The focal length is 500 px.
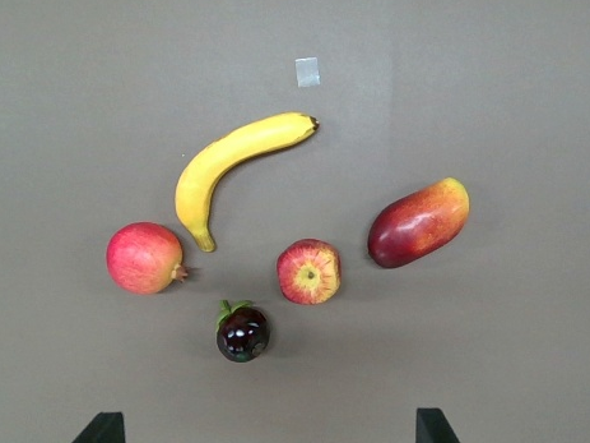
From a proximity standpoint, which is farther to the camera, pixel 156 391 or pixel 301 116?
pixel 156 391

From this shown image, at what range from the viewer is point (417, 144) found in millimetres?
545

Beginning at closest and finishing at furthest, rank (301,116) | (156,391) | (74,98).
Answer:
1. (301,116)
2. (74,98)
3. (156,391)

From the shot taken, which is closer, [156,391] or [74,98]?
[74,98]

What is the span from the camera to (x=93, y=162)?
56.7 cm

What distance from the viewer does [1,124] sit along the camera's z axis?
1.860 ft

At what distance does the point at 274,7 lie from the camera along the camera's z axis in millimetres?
536

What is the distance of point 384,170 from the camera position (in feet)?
1.80

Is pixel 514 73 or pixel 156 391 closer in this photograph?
pixel 514 73

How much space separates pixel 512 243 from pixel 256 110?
0.32 metres

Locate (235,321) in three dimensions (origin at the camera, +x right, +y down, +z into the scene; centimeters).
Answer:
(-6.5, 10.7, 53.3)

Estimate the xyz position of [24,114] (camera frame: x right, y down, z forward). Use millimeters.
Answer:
(-306, -121, 564)

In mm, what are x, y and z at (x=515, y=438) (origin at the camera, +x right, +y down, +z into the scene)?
(264, 260, 576)

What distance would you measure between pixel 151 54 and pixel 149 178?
13.6cm

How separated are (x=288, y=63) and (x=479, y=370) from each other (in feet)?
1.36

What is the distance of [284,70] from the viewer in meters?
0.54

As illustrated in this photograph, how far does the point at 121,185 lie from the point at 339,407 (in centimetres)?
36.5

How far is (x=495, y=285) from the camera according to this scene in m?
0.56

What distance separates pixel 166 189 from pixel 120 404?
0.885 ft

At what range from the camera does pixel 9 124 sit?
0.57 metres

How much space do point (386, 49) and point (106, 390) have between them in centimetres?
51.5

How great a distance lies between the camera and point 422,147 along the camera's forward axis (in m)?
0.55

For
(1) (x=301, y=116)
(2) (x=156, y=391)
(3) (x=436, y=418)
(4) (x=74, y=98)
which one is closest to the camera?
(3) (x=436, y=418)
